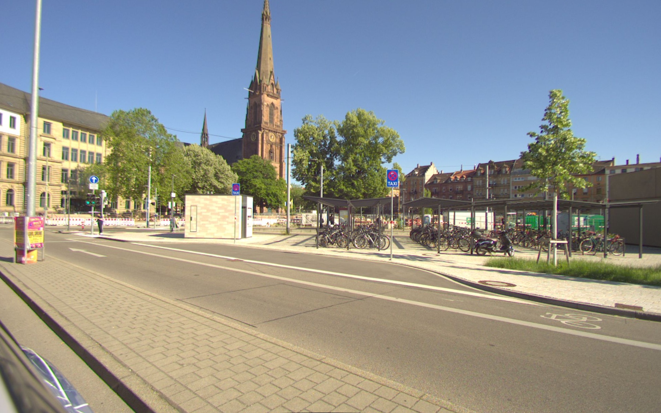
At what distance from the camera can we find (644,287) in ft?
26.4

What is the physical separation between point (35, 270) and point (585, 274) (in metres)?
14.4

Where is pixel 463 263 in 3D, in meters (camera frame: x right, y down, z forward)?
(5.09, 2.09, 12.65)

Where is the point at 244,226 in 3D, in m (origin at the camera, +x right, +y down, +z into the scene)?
(-5.55, 1.44, 23.56)

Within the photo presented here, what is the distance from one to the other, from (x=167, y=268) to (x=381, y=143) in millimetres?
57423

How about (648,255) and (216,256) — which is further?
(648,255)

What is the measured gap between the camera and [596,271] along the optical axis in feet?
32.0

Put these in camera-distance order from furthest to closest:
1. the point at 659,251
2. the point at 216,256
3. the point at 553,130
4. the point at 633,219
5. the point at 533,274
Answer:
the point at 633,219 → the point at 659,251 → the point at 216,256 → the point at 553,130 → the point at 533,274

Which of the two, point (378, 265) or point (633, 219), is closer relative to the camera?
point (378, 265)

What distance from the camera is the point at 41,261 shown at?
32.1 feet

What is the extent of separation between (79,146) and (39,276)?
79.5 metres

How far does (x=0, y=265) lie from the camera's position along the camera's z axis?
29.9ft

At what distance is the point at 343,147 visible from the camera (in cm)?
6064

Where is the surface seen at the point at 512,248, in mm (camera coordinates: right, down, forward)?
(8234, 1830, 15093)

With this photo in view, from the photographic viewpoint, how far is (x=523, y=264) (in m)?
11.3

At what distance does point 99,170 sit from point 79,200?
1495 cm

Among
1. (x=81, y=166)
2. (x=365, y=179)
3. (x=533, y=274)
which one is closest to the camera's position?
(x=533, y=274)

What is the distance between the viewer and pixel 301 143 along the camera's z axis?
63.8 m

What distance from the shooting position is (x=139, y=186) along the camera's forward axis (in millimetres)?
61619

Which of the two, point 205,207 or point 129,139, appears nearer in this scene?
point 205,207

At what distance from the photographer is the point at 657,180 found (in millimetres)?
20151

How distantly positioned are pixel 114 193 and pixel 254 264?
200 feet

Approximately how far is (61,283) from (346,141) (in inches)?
2188
